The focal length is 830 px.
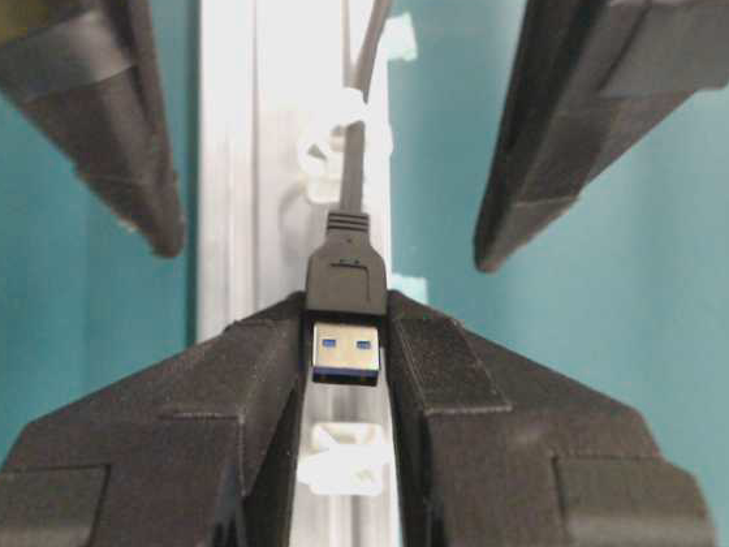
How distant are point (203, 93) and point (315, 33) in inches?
1.77

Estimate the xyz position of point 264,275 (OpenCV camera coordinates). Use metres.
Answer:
(-0.033, 0.001, 0.272)

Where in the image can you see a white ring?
(332,151)

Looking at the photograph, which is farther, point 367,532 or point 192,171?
point 192,171

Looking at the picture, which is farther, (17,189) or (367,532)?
(17,189)

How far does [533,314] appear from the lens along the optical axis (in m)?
0.283

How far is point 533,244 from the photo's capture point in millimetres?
287

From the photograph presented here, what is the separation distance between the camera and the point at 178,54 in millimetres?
298

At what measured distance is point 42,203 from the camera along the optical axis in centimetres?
29.0

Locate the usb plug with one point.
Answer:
(346, 336)

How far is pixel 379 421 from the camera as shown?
0.255 metres

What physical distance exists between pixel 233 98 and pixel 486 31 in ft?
0.311

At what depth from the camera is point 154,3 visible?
30.1 centimetres

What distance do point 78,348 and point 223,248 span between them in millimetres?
61

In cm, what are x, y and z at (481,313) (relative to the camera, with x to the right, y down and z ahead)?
(4.0, 1.4, 28.3)

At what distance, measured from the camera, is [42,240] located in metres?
0.287

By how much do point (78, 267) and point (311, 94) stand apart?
0.100 m

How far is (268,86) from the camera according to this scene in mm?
283
